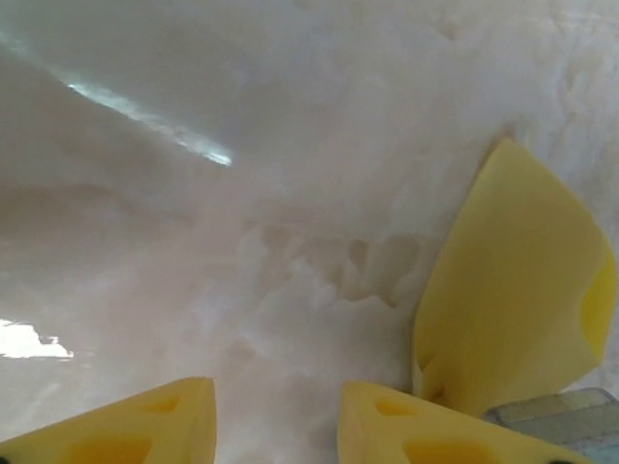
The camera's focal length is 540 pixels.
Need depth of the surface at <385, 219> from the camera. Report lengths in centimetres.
about 17.2 centimetres
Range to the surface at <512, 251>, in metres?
about 0.200 metres
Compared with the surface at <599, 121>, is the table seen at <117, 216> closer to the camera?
yes
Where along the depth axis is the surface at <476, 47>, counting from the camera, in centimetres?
about 16.4 centimetres
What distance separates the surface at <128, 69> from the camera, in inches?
about 3.8 inches
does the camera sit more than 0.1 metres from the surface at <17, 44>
no
